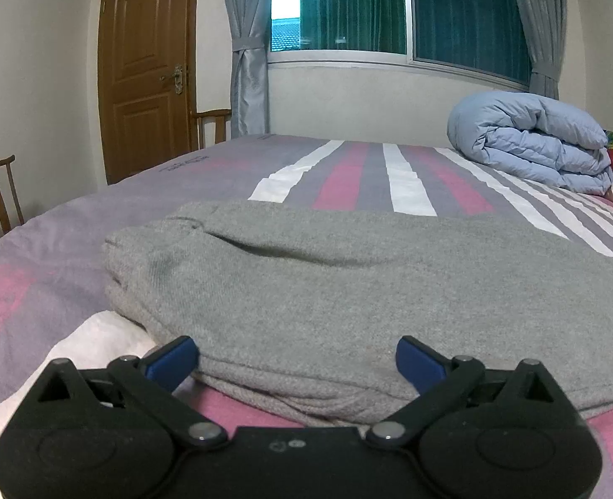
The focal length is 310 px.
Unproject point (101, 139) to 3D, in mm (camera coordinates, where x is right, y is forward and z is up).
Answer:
(-1471, 1786, 821)

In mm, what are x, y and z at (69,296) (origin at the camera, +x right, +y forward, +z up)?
(-186, 189, -34)

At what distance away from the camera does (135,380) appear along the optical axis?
7.4 cm

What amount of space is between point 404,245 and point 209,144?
5.642ft

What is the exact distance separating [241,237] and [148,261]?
7.7cm

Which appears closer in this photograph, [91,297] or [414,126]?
[91,297]

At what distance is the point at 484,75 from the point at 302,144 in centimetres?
127.7

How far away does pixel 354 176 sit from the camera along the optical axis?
52.5 cm

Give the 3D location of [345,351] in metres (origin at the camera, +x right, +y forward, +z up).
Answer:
(0.020, 0.151, -0.051)

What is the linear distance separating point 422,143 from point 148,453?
176.5cm

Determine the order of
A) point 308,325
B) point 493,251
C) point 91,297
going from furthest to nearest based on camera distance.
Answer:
point 493,251 → point 91,297 → point 308,325

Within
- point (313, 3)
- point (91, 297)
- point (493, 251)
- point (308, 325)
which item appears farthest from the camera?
point (313, 3)

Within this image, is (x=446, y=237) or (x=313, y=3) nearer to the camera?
(x=446, y=237)

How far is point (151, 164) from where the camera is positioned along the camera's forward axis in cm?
181.5

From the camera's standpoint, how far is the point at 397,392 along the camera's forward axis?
0.379 feet

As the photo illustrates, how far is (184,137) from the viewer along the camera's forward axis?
1.707 meters

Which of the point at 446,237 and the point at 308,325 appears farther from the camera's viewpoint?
the point at 446,237

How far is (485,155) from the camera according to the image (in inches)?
28.62

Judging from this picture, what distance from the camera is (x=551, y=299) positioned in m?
0.184

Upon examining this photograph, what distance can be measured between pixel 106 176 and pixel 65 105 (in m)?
0.652

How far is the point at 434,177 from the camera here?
0.546m

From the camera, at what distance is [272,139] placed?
1.047 meters

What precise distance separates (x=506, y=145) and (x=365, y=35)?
1.150m
